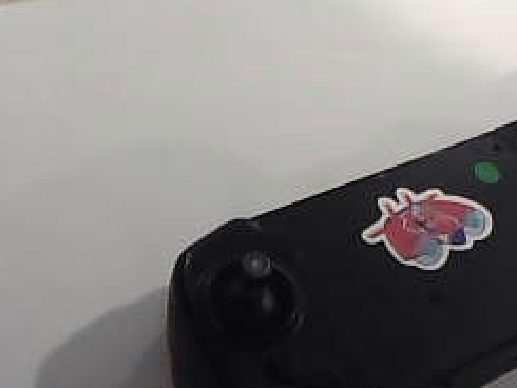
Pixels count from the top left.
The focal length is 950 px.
gripper aperture needed for the cartoon sticker at x=425, y=224?
A: 0.035 m B: 0.022 m
-> A: 0.035 m
Say the depth of the cartoon sticker at x=425, y=224.
A: 0.631 m B: 0.197 m C: 0.353 m
-> C: 0.353 m
